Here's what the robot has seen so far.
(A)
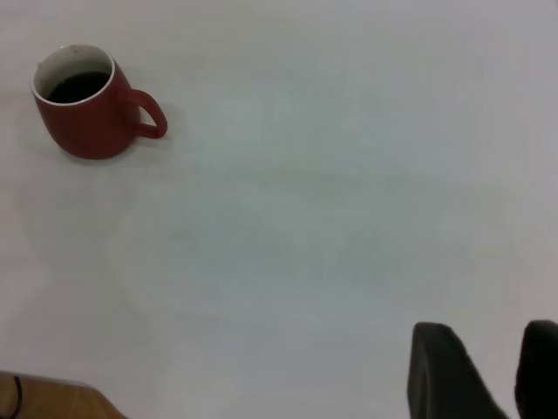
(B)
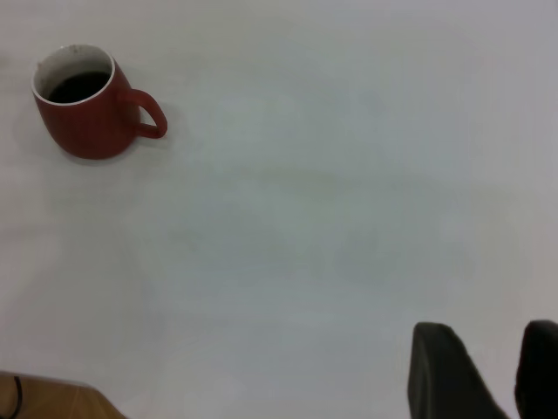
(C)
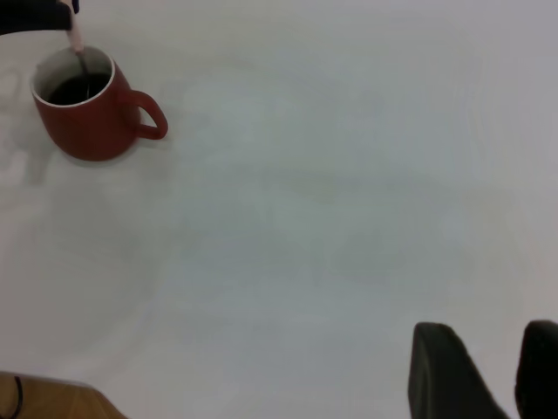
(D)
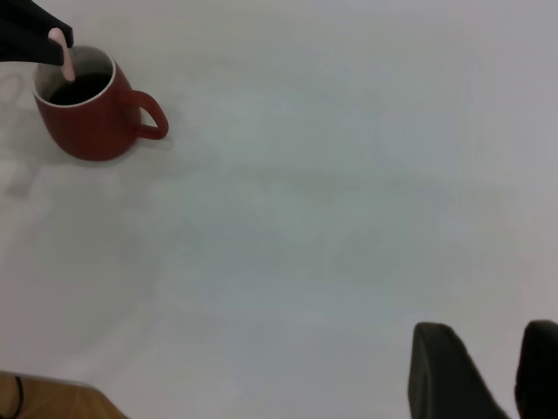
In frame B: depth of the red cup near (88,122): 52.1 centimeters
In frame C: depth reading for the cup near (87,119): 51.7 centimeters
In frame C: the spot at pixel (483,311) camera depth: 49.6 centimeters
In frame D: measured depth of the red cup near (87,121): 52.0 centimeters
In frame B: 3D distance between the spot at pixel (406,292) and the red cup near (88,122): 34.7 centimeters
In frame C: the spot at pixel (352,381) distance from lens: 46.3 centimeters
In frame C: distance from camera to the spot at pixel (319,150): 58.5 centimeters
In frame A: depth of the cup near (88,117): 51.5 centimeters
